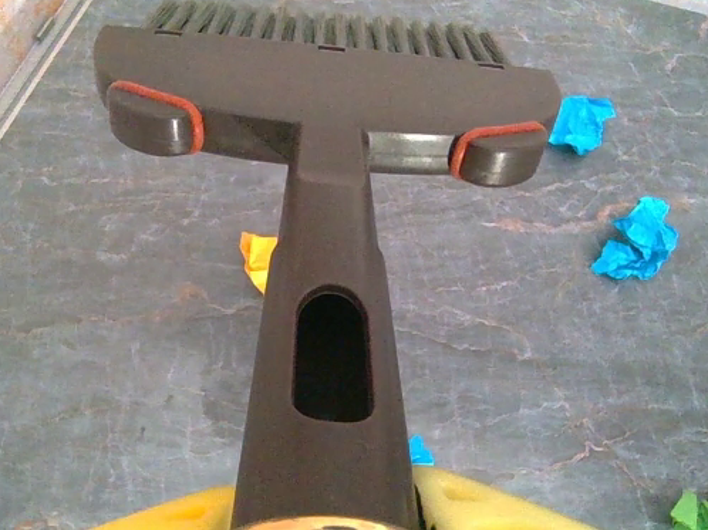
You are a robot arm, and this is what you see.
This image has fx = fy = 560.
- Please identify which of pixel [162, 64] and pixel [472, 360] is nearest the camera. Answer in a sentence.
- Between pixel [472, 360] and pixel [162, 64], the nearer to the camera turns out to be pixel [162, 64].
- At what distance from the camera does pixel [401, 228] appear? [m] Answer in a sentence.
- From the viewpoint of this photo, pixel [401, 228] is 0.410 metres away.
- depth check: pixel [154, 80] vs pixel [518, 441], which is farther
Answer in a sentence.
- Depth comparison of pixel [154, 80] and pixel [518, 441]: the farther is pixel [518, 441].
